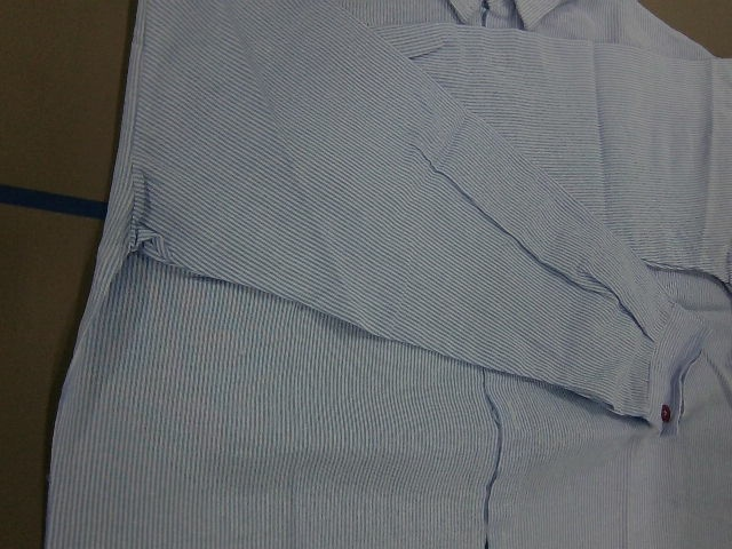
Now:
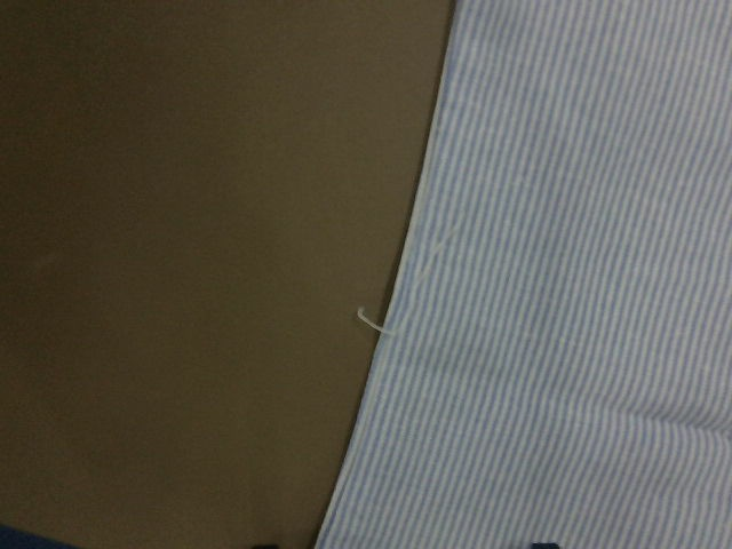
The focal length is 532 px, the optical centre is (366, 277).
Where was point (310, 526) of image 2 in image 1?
out of view
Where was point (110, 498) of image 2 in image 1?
out of view
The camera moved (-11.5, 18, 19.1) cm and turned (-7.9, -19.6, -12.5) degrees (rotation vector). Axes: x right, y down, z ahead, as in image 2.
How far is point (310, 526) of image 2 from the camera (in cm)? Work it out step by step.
In image 1: out of view, so can't triangulate
Depth ~ 14.6 cm
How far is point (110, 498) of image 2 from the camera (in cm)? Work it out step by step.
In image 1: out of view, so can't triangulate
Depth ~ 14.3 cm
